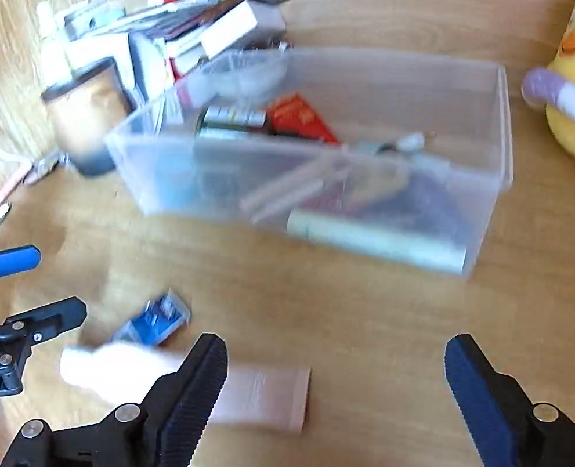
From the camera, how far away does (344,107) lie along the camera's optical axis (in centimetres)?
31.0

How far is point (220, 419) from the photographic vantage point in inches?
6.08

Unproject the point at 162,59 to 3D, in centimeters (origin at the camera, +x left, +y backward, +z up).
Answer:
(14.9, -36.2, 19.9)

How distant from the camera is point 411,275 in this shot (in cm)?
19.2

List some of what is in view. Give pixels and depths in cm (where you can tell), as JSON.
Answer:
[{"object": "clear plastic bin", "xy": [486, 190]}, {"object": "white tube", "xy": [260, 396], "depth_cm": 15.9}, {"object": "small blue-and-white packet", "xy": [155, 321], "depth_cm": 19.7}]

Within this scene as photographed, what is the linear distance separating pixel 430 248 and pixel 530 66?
28.6 centimetres

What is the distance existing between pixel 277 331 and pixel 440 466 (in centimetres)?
10.6

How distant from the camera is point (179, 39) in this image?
0.347 m

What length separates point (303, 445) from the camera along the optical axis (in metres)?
0.138

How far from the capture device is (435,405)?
5.41 inches

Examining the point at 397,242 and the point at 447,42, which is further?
the point at 447,42

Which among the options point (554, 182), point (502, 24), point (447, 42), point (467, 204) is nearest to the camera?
point (467, 204)

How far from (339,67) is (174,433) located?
0.292m

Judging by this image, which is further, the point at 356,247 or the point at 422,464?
the point at 356,247

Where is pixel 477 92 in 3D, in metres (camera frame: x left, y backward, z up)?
(-0.145, -0.237, 0.113)

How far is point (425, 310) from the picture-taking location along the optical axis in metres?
0.174

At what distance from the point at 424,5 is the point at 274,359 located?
364 millimetres

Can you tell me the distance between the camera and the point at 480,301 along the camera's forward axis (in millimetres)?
169
